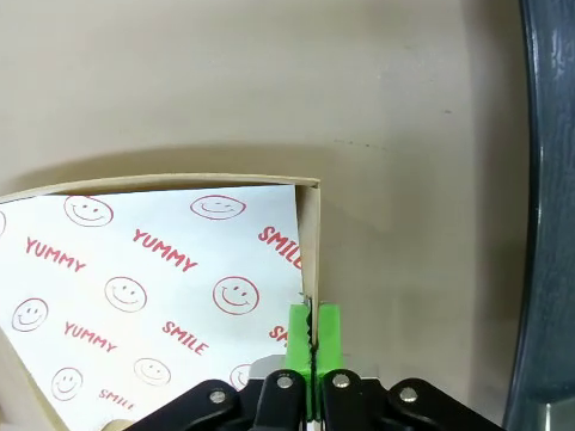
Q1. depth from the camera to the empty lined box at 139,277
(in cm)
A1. 14.9 cm

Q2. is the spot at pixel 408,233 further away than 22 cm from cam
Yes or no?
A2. No

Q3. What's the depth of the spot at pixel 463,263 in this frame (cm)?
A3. 15.1 cm

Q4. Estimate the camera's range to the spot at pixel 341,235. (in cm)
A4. 15.0 cm

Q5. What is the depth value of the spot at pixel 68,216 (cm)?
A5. 14.0 cm

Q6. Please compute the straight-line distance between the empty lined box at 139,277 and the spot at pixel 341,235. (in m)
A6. 0.074 m

